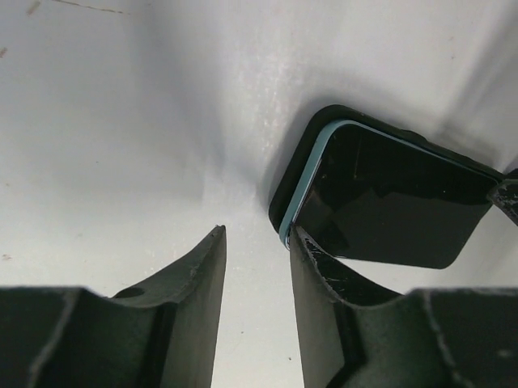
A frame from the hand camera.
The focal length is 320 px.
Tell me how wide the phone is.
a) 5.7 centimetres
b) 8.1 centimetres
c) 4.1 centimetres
b
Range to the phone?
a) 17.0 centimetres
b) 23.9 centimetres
a
